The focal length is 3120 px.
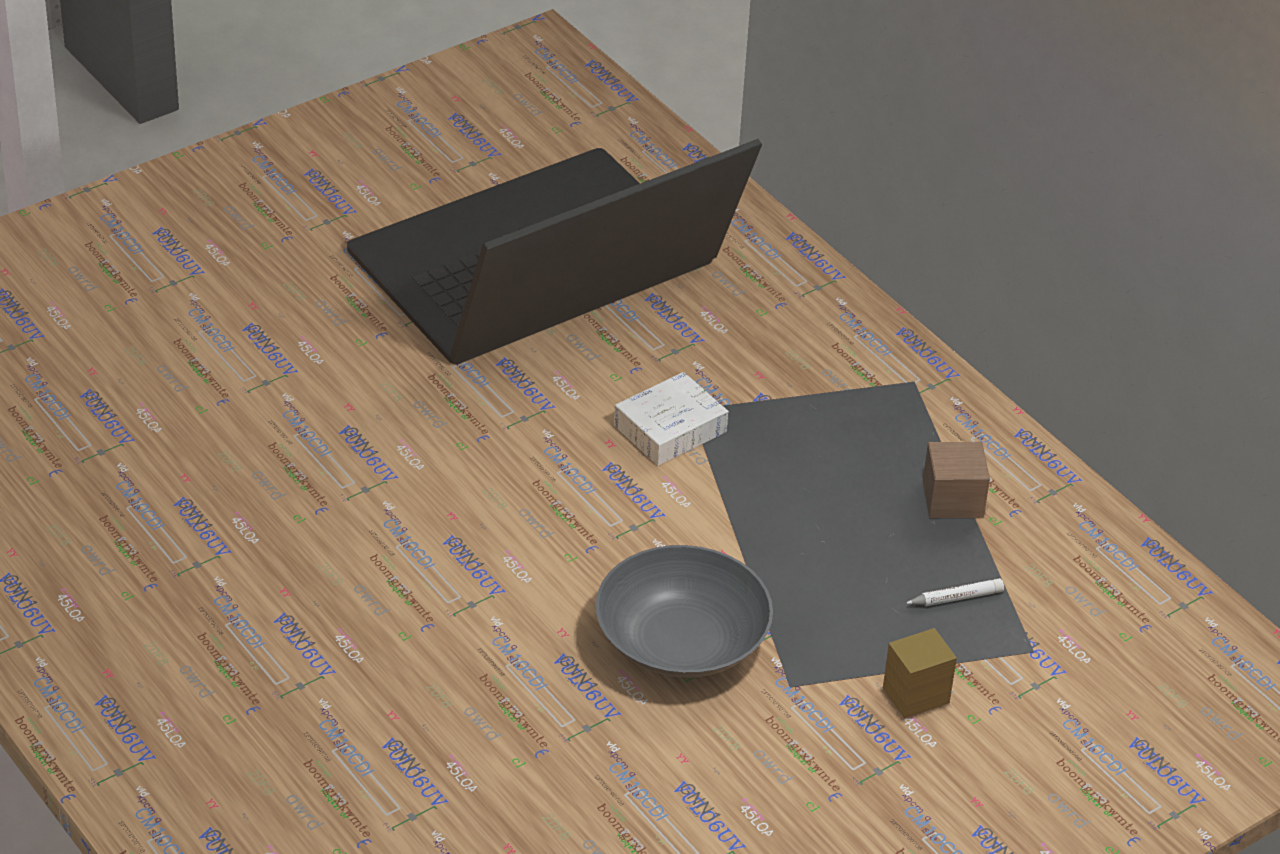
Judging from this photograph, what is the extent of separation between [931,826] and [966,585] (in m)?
0.291

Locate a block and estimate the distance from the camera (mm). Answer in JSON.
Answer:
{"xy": [919, 673], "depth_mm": 2791}

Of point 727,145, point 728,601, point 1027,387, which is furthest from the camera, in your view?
point 727,145

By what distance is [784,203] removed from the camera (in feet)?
12.984

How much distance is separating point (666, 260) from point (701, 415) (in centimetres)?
22.5

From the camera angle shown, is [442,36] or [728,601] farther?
[442,36]

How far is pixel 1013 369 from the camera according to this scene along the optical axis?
3.677 meters

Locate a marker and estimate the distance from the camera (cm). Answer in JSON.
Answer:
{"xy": [959, 593], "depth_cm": 292.9}

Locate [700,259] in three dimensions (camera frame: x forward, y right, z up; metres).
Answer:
(3.269, 0.063, 0.175)

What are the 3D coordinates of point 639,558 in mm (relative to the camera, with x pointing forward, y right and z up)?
(2908, 0, -122)

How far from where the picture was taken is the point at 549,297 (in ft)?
10.318

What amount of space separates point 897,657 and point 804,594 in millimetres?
161

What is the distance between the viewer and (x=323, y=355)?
3.159m

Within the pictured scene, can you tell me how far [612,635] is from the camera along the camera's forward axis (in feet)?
9.360

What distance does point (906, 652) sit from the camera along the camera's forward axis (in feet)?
9.198

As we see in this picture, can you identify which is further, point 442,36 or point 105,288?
point 442,36

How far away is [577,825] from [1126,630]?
1.869ft

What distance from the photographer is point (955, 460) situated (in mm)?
3002

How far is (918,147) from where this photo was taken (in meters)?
3.666
